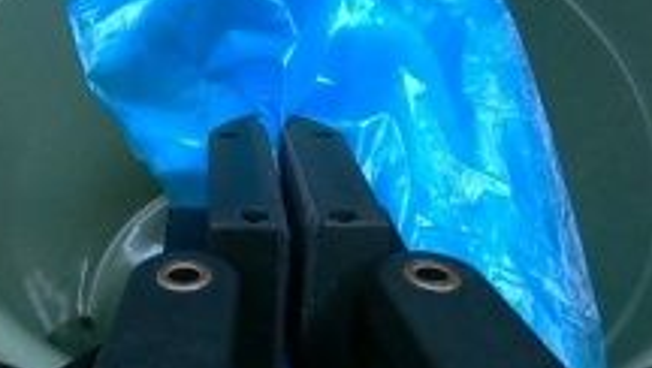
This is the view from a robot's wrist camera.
(1) depth from camera for the spot at pixel (584, 46)
(in m)
Solution: 0.21 meters
(2) Tell me the distance from the viewpoint to the spot at pixel (34, 7). (in m)
Solution: 0.20 meters
(3) How far is the spot at pixel (197, 348) from me, looking through this camera? (in m)
Solution: 0.06 meters
(4) 0.2 meters — is the spot at pixel (315, 351) closer than that to the camera? True or false?
Solution: true
(5) Work out how far the spot at pixel (315, 351) is from the spot at pixel (584, 46). (in m)
Solution: 0.16 meters
(6) Need depth of the spot at pixel (357, 212) from the camera. (in m)
Solution: 0.08 meters
(7) Is the spot at pixel (375, 306) at less than 0.2 meters from the camera? True or false?
Solution: true
(8) The spot at pixel (252, 176) — depth? (in m)
Solution: 0.09 meters
